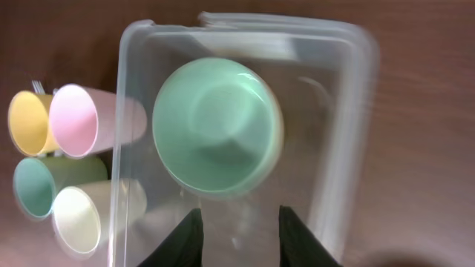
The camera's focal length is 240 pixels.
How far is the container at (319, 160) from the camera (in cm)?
22.2
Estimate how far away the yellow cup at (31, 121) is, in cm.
29.2
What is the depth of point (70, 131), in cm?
27.8
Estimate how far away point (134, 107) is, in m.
0.221
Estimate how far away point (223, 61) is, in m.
0.212
